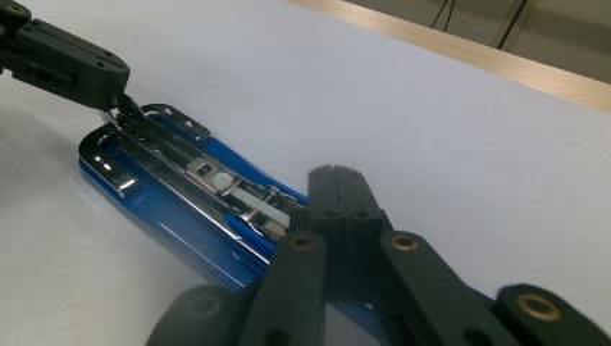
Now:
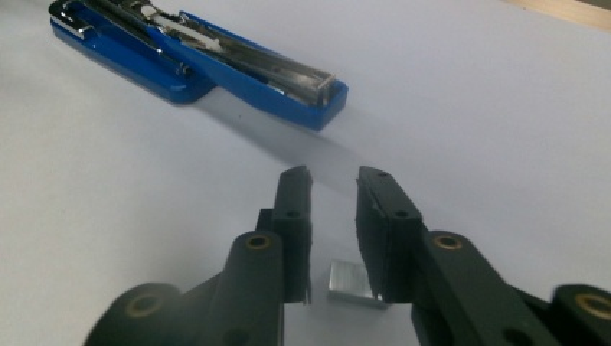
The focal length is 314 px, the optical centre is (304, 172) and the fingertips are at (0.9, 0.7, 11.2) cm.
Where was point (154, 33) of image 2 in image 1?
[235, 223]
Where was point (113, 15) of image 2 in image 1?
[170, 177]
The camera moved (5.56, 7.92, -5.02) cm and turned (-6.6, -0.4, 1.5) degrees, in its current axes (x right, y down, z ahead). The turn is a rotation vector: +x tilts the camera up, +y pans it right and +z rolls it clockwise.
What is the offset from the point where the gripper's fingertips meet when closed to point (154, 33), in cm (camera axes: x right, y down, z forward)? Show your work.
In image 1: (235, 223)
Lens distortion: small
With the camera's turn undone = (235, 223) rotated by (6.6, 0.4, -1.5) degrees = (239, 188)
Parallax in y = 188 - 33 = 155 px
Pixels from centre = 188 - 172 = 16 px
Depth = (focal length * move down - pixels from centre * move ahead) / parallax = (314 * 7.92 - 16 * (-5.02)) / 155 = (2486.88 - (-80.32)) / 155 = 2567.2 / 155 = 16.6 cm
Right of the camera = (x - centre x) * depth / focal length = (154 - 304) * 16.6 / 314 = -7.9 cm
Down from the camera = (y - centre y) * depth / focal length = (33 - 172) * 16.6 / 314 = -7.3 cm
Offset = (right, down, depth) - fingertips = (-7.9, -7.3, 16.6) - (0.9, 0.7, 11.2) = (-8.8, -8.0, 5.4) cm
Between the fingers? no
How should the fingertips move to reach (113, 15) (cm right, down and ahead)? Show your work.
In image 1: (170, 177)
Lens distortion: small
With the camera's turn undone = (170, 177) rotated by (6.6, 0.4, -1.5) degrees = (172, 144)
Parallax in y = 144 - 15 = 129 px
Pixels from centre = 144 - 172 = -28 px
Depth = (focal length * move down - pixels from centre * move ahead) / parallax = (314 * 7.92 - (-28) * (-5.02)) / 129 = (2486.88 - 140.56) / 129 = 2346.32 / 129 = 18.2 cm
Right of the camera ~ -11.2 cm
Down from the camera ~ -9.2 cm
Offset = (right, down, depth) - fingertips = (-11.2, -9.2, 18.2) - (0.9, 0.7, 11.2) = (-12.1, -9.9, 7.0) cm
Between the fingers? no
